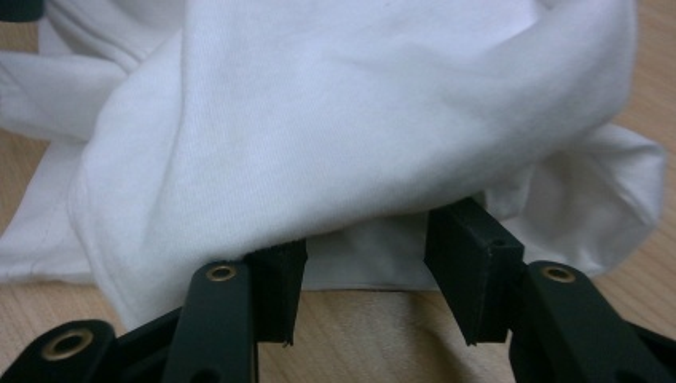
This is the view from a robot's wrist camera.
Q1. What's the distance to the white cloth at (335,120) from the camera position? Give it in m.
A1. about 0.064 m

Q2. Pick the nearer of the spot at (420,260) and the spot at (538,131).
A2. the spot at (538,131)

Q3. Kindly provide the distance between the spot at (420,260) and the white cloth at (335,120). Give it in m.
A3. about 0.061 m

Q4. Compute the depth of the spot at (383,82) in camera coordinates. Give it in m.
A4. about 0.068 m

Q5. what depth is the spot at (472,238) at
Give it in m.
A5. about 0.067 m

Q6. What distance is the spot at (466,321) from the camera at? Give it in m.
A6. about 0.071 m

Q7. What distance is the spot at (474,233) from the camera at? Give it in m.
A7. about 0.068 m

